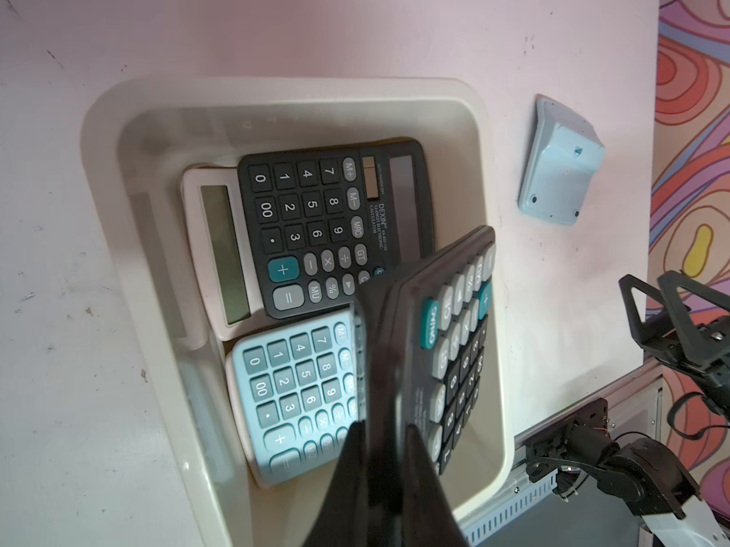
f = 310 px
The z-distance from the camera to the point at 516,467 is 46.7 cm.
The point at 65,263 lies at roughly 24.4 cm from the camera.
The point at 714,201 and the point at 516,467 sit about 55.2 cm from each other.
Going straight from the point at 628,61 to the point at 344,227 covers 55.6 cm.
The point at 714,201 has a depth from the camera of 49.6 cm.
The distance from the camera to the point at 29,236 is 23.5 cm.
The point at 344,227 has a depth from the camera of 24.8 cm.
